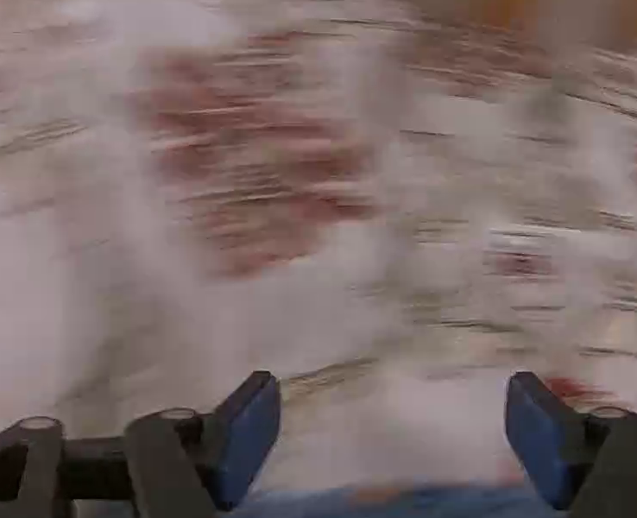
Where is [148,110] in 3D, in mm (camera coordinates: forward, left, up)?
(362, 101, 86)

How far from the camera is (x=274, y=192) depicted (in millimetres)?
388

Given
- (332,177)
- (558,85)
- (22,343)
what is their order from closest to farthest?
(22,343) → (332,177) → (558,85)

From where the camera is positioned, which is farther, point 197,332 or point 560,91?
point 560,91

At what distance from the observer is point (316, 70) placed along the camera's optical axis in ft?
1.426

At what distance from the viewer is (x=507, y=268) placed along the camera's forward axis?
0.388m

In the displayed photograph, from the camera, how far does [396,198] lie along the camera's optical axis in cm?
41.2

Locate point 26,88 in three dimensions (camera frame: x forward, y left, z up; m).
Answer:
(0.339, 0.174, 0.097)

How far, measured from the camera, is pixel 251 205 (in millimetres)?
375

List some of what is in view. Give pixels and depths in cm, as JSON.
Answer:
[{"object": "pants", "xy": [386, 516], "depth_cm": 23.7}]

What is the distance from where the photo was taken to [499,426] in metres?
0.306

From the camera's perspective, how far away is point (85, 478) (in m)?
0.085

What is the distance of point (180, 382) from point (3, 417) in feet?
0.299

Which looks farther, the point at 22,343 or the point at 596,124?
the point at 596,124

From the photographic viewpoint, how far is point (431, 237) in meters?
0.413

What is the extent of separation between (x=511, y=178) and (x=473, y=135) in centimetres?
5.1

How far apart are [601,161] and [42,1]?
0.422 metres

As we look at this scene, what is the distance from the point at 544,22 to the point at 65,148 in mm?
521
